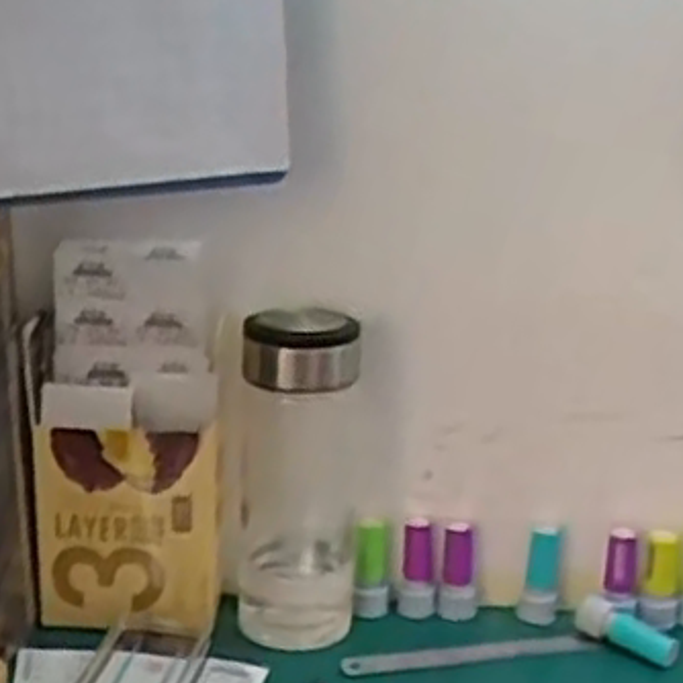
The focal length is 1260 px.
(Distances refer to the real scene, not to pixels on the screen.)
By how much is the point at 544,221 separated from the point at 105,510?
30.5 centimetres

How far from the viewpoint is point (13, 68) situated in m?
0.625

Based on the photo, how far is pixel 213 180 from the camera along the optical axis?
672mm

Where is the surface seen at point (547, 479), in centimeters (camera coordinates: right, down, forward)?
(12.7, 8.5, 78.3)

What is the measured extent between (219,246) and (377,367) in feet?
0.403

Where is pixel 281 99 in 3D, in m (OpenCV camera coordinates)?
(-0.033, -0.132, 0.684)

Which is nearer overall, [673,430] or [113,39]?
[113,39]

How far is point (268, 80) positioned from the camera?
678 millimetres

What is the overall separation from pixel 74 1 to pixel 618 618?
47.4cm

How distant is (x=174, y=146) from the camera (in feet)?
2.179

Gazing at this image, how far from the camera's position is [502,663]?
0.746 metres

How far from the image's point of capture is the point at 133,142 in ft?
2.154

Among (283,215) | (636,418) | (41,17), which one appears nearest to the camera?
(41,17)

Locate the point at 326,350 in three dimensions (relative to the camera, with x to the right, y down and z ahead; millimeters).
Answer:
(-9, 5, 694)

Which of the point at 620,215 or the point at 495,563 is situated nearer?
the point at 620,215

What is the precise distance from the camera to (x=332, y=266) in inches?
28.58

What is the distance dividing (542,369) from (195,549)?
0.235 metres

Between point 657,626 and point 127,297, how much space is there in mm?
380

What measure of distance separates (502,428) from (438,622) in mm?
130

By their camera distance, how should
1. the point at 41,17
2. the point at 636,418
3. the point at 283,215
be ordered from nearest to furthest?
the point at 41,17 < the point at 283,215 < the point at 636,418

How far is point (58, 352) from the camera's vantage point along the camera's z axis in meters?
0.741

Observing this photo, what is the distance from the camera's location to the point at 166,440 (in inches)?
28.48
